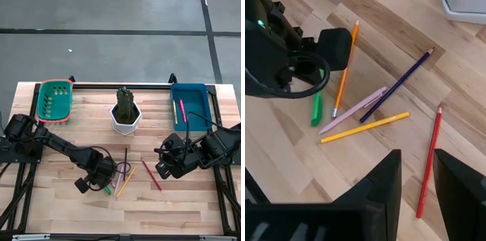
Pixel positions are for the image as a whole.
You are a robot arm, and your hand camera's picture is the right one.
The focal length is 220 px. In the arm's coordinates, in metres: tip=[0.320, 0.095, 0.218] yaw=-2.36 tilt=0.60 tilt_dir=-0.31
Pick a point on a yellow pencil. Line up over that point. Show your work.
Yellow pencil: at (365, 126)
Going straight down, the gripper lands at: (451, 157)
Offset right in the picture ≈ -0.138 m
Offset up in the picture ≈ 0.048 m
Picture right, in the arm's axes = (cos(yaw), sin(yaw)) = (cos(-2.36), sin(-2.36)) = (-0.710, -0.704)
Picture up, in the arm's axes = (-sin(yaw), cos(yaw)) = (0.704, -0.710)
Move = offset right × picture right + offset up × picture up = -0.138 × (-0.710, -0.704) + 0.048 × (0.704, -0.710) = (0.132, 0.063) m
Target = tip + move = (0.320, 0.095) + (0.132, 0.063) = (0.452, 0.158) m
Length of the move = √(0.132² + 0.063²) = 0.146 m
Already lined up (within 0.02 m)? 0.146 ≥ 0.02, so no
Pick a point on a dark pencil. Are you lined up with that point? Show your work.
Dark pencil: at (396, 83)
Going straight down, the gripper lands at: (451, 157)
Offset right in the picture ≈ -0.083 m
Offset up in the picture ≈ 0.118 m
Picture right, in the arm's axes = (cos(yaw), sin(yaw)) = (cos(-2.36), sin(-2.36)) = (-0.710, -0.704)
Picture up, in the arm's axes = (-sin(yaw), cos(yaw)) = (0.704, -0.710)
Move = offset right × picture right + offset up × picture up = -0.083 × (-0.710, -0.704) + 0.118 × (0.704, -0.710) = (0.142, -0.025) m
Target = tip + move = (0.320, 0.095) + (0.142, -0.025) = (0.462, 0.070) m
Length of the move = √(0.142² + (-0.025)²) = 0.144 m
Lined up (within 0.02 m)? 0.144 ≥ 0.02, so no
